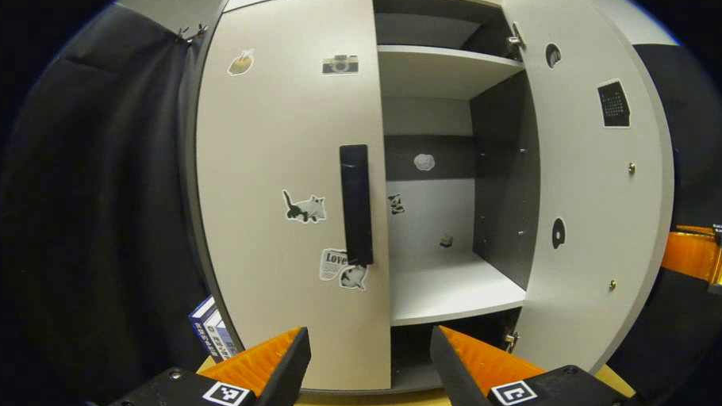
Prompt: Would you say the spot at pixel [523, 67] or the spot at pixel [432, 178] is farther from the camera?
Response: spot at pixel [432, 178]

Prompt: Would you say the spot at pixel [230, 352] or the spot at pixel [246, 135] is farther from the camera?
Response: spot at pixel [230, 352]

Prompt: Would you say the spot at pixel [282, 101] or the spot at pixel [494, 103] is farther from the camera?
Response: spot at pixel [494, 103]

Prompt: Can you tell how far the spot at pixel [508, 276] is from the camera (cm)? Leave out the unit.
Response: 42.1

